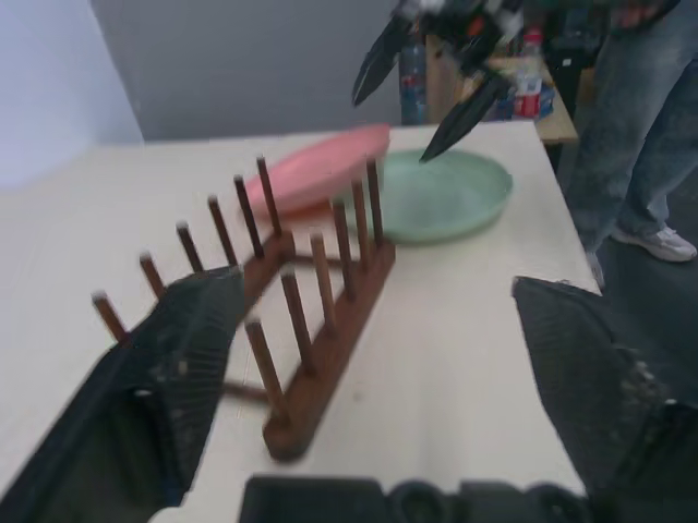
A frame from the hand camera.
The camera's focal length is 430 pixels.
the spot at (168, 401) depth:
6.5 cm
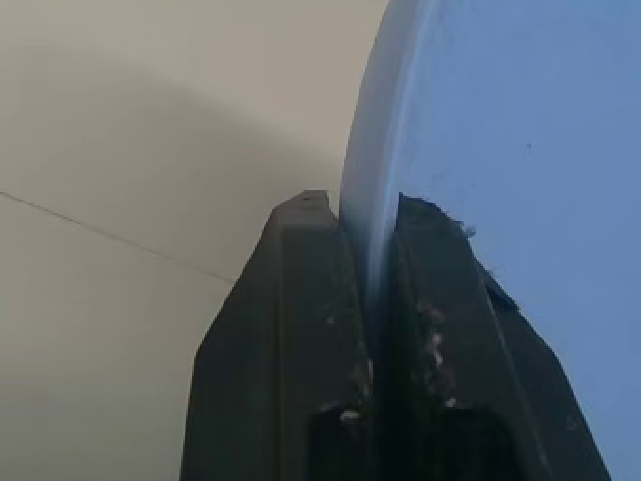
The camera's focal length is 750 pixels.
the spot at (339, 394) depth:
6.4 cm
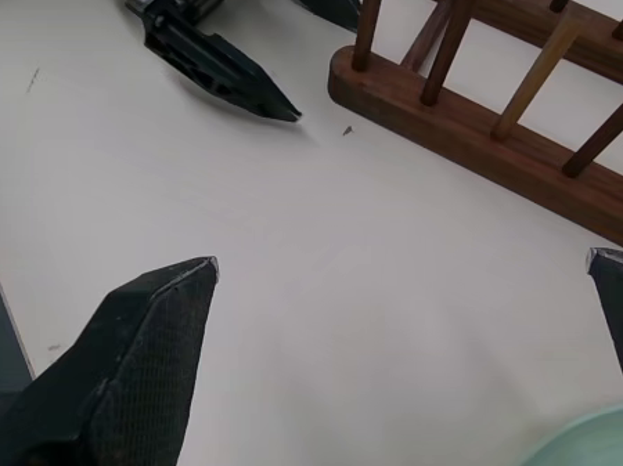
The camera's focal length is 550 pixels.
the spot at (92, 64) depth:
27.1 cm
